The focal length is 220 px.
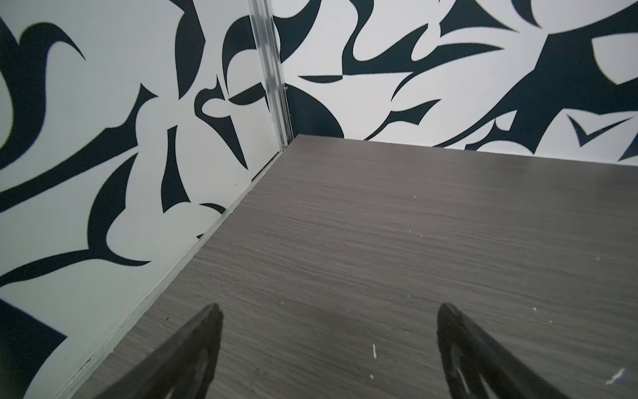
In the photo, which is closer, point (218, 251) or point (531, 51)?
point (218, 251)

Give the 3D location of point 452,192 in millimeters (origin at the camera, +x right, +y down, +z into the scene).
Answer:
(199, 3, 356)

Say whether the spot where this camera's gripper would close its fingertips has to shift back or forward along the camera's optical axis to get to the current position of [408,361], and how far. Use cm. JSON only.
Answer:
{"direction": "forward", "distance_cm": 10.0}

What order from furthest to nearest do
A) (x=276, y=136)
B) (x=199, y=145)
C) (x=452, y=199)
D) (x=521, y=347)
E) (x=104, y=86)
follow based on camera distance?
(x=276, y=136) > (x=199, y=145) > (x=452, y=199) > (x=104, y=86) > (x=521, y=347)

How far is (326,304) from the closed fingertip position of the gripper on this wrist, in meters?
0.155

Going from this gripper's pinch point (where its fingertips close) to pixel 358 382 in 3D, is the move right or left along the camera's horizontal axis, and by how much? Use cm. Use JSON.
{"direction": "right", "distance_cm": 2.7}

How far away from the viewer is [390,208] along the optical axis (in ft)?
1.111

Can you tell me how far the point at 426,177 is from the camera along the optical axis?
388 millimetres

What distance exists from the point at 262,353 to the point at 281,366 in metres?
0.023

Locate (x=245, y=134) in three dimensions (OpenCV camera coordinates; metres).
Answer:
(-0.171, -0.110, 0.467)

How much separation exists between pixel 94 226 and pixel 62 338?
11.0 centimetres

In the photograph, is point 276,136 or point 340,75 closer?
point 340,75

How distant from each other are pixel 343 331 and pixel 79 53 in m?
0.365

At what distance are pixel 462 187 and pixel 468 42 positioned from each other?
235 millimetres

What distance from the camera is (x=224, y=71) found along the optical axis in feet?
1.290

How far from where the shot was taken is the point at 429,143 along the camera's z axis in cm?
49.1

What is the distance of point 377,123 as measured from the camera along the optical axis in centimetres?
50.4

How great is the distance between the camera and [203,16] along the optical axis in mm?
341

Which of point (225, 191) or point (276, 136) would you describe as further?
point (276, 136)

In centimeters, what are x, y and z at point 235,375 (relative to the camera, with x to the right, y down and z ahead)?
(-8.1, 15.2, 19.6)

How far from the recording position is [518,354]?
19.1cm

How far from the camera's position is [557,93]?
0.379 m

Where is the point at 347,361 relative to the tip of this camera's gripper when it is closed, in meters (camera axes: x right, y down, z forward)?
(0.018, 0.091, 0.103)

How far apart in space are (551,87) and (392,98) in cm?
26.0

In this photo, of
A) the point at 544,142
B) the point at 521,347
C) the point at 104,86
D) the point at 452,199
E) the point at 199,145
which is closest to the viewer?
the point at 521,347

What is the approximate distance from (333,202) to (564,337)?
276 mm

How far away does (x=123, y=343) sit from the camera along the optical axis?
22.3 cm
